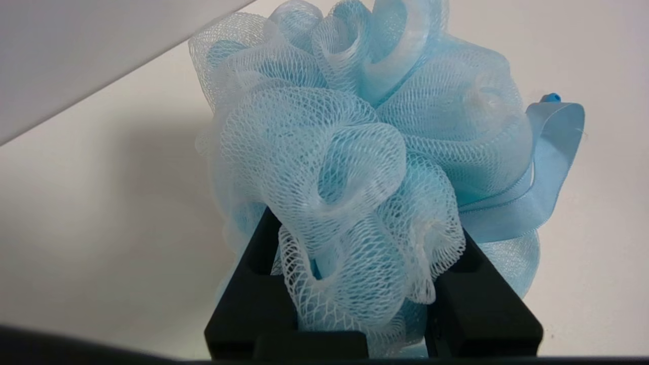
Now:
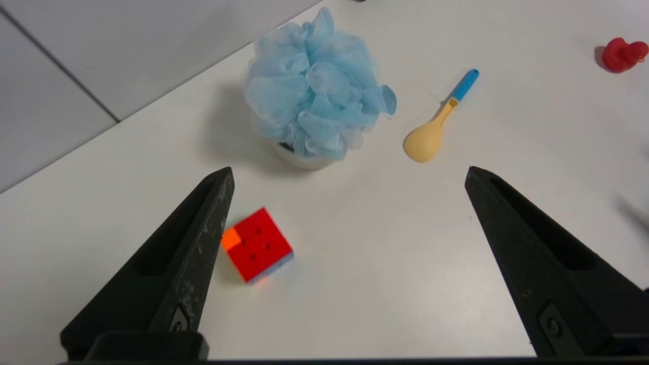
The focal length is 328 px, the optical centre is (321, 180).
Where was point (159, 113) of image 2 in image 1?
[34, 158]
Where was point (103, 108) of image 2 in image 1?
out of view
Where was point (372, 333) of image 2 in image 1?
out of view
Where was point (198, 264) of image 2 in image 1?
on the gripper
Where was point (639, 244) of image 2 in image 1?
out of view
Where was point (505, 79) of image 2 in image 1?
[586, 110]
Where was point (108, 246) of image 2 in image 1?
out of view
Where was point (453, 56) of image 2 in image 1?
[518, 71]
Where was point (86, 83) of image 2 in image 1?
out of view
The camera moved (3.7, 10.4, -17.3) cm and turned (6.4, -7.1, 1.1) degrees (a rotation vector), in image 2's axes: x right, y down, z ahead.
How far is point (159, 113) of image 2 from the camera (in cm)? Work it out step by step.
In image 1: (34, 158)
Lens distortion: small
With the camera's turn undone = (34, 158) rotated by (-6.4, 7.1, -1.1) degrees = (99, 200)
Shift in y = 200 - 113 = 87 px
Pixels from centre = 200 - 180 = 20 px
Depth = (focal length × move down - pixels from centre × move ahead) / shift = (328 × 10.4 - 20 × (-17.3)) / 87 = (3411.2 - (-346)) / 87 = 3757.2 / 87 = 43.2 cm
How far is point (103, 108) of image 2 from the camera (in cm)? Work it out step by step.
In image 1: out of view, so can't triangulate
Depth by eye ≈ 40.1 cm
